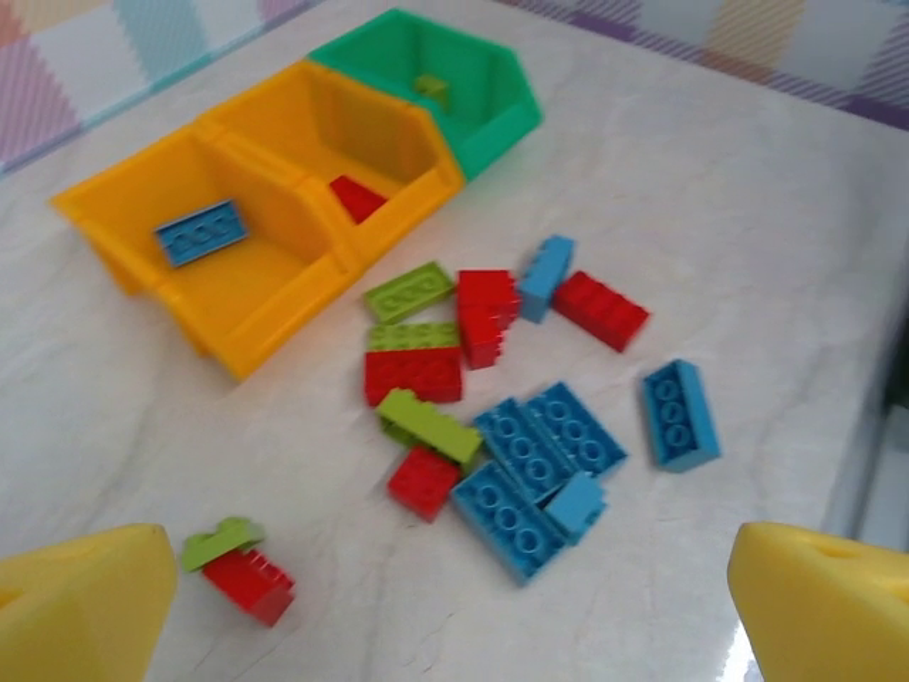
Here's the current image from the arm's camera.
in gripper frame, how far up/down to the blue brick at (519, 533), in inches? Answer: The TCP, moving up or down in gripper coordinates to center on the blue brick at (519, 533), needs to go 6.0 in down.
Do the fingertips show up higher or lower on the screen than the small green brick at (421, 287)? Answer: In the picture, the fingertips appear lower than the small green brick at (421, 287).
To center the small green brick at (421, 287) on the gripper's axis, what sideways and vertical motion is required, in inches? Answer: The sideways and vertical offset from the gripper's axis to the small green brick at (421, 287) is 0.7 in to the left and 3.0 in down.
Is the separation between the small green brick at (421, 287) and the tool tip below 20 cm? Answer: no
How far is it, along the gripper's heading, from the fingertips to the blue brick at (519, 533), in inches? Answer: The approach-axis offset between the TCP and the blue brick at (519, 533) is 6.2 in.
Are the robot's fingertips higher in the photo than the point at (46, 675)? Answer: Yes.
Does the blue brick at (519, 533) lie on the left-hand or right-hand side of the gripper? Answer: With respect to the fingers, the blue brick at (519, 533) is located on the right.
